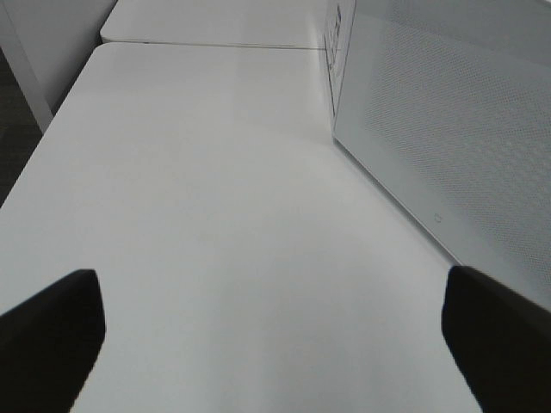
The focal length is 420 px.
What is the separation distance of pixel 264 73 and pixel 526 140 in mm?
390

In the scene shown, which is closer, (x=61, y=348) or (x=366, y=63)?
(x=61, y=348)

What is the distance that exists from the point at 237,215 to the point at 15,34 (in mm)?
341

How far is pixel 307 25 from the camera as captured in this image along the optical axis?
71.3cm

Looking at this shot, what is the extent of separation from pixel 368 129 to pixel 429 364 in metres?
0.229

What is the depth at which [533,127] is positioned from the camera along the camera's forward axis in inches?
10.97

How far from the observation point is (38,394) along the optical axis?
3.55 inches

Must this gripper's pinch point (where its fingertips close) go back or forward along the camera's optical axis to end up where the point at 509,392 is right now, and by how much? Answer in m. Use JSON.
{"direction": "back", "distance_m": 0.027}

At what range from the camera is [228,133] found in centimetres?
51.4

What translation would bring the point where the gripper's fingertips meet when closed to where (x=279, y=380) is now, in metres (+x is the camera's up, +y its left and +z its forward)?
(-0.112, -0.004, 0.197)

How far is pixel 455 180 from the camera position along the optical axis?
35.8cm

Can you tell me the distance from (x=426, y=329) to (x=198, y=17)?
60.8 cm

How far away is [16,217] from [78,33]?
34.0 cm

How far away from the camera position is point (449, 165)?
357 mm

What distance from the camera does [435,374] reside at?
32.2 centimetres

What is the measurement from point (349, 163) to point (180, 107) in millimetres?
230

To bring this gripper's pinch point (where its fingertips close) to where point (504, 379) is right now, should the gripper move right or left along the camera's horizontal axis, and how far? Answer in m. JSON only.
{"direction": "right", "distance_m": 0.051}

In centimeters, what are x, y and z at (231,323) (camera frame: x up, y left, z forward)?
(-11.1, 3.5, 34.7)

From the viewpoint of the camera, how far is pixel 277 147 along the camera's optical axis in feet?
1.636

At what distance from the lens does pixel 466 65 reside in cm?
31.1

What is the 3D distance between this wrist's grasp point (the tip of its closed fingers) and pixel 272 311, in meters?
0.245

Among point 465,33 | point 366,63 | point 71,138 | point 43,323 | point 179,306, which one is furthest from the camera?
point 71,138

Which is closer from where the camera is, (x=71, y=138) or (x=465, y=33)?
(x=465, y=33)

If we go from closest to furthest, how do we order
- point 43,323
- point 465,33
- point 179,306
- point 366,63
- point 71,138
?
1. point 43,323
2. point 465,33
3. point 179,306
4. point 366,63
5. point 71,138

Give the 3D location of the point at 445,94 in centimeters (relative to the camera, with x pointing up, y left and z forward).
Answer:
(7.4, -13.5, 33.6)

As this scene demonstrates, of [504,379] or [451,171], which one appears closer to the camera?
[504,379]

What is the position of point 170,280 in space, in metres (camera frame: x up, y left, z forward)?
(-0.081, 0.090, 0.373)
